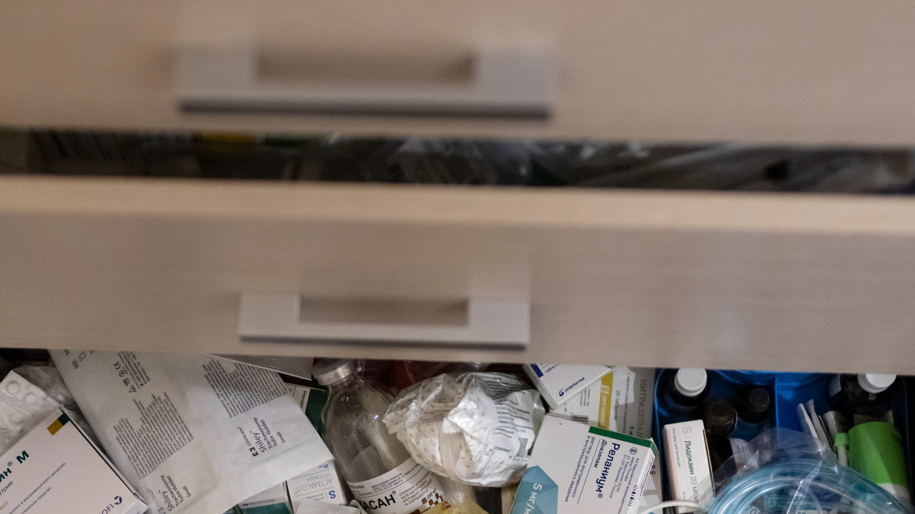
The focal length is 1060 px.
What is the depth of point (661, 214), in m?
0.403
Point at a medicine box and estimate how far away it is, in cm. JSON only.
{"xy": [44, 510], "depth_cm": 66.1}
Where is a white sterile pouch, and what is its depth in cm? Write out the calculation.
Location: (191, 428)
Edges: (58, 372), (323, 462)
Size in the image = √((323 − 58)² + (462 − 372)²) = 280 px
Actual size ≈ 18.4 cm
Distance = focal length × actual size / size in the image = 1060 × 18.4 / 280 = 69.7 cm
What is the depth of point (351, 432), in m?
0.748
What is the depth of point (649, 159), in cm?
49.1
